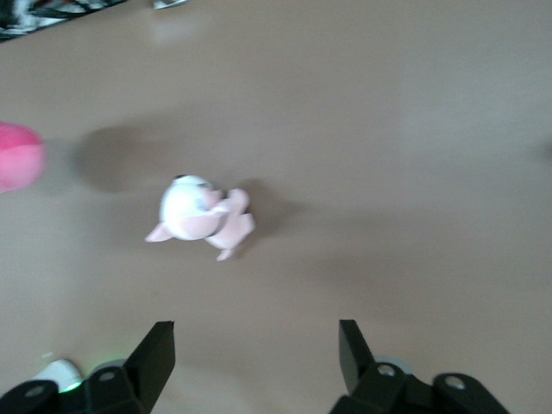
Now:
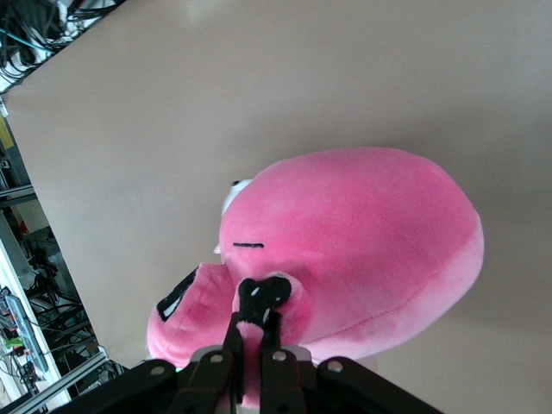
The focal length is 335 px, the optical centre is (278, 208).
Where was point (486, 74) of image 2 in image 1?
[382, 119]
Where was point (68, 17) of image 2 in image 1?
[28, 12]
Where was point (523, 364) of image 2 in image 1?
[400, 353]
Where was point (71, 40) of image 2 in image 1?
[24, 33]
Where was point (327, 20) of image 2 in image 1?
[274, 62]
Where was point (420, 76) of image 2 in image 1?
[339, 114]
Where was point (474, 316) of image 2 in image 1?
[367, 312]
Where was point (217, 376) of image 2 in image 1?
on the gripper
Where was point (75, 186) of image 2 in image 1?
out of view
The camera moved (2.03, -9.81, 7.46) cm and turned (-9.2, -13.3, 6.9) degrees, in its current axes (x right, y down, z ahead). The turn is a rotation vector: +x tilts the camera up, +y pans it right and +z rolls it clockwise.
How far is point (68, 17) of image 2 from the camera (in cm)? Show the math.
Same point in image 1: (28, 12)
Lens distortion: small
With the camera's turn undone = (28, 12) rotated by (9.2, 13.3, -6.9) degrees = (93, -5)
Shift in x = 93 - 68 = 25 px
Pixels from centre = 93 - 278 = -185 px
Depth = (focal length * move right - pixels from centre * move ahead) / shift = (335 * 2.03 - (-185) * 7.46) / 25 = (680.05 - (-1380.1)) / 25 = 2060.15 / 25 = 82.4 cm
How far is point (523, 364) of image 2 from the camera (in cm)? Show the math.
Same point in image 1: (400, 353)
Lens distortion: small
With the camera's turn undone = (400, 353) rotated by (9.2, 13.3, -6.9) degrees = (503, 285)
Shift in y = 285 - 364 = -79 px
Pixels from centre = 285 - 208 = 77 px
Depth = (focal length * move down - pixels from centre * move ahead) / shift = (335 * (-9.81) - 77 * 7.46) / (-79) = (-3286.35 - 574.42) / (-79) = -3860.77 / (-79) = 48.9 cm
